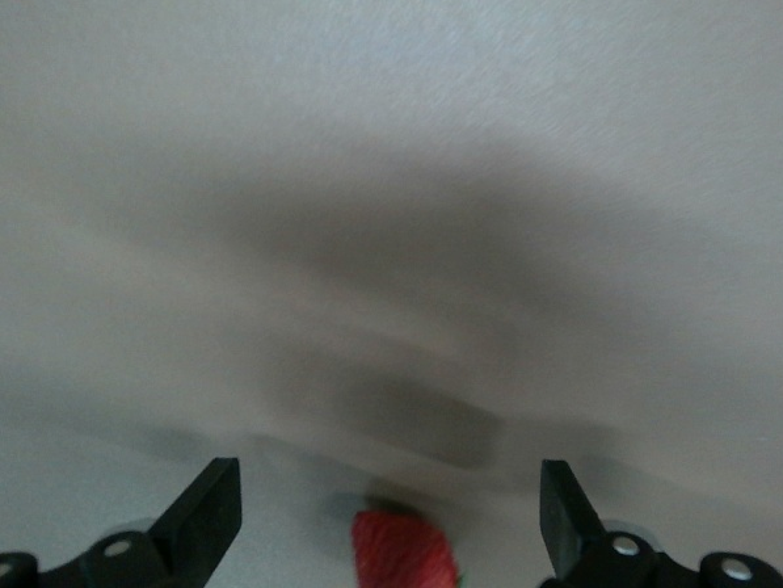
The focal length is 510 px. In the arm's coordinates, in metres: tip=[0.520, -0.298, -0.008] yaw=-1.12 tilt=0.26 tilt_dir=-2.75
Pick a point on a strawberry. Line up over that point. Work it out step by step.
Strawberry: at (400, 551)
Going straight down, the gripper lands at: (391, 471)
Error right in the image ≈ 0.002 m
Error up in the image ≈ -0.019 m
Image right, in the arm's axes = (cos(yaw), sin(yaw)) = (cos(-1.12), sin(-1.12)) = (0.436, -0.900)
Image up, in the arm's axes = (-sin(yaw), cos(yaw)) = (0.900, 0.436)
Move = error right * image right + error up * image up = 0.002 * (0.436, -0.900) + (-0.019) * (0.900, 0.436) = (-0.016, -0.010) m
Target = tip + move = (0.520, -0.298) + (-0.016, -0.010) = (0.504, -0.308) m
Distance to move = sqrt((-0.016)^2 + (-0.010)^2) = 0.019 m
Lined up to begin with (within 0.02 m)? 0.019 < 0.02, so yes
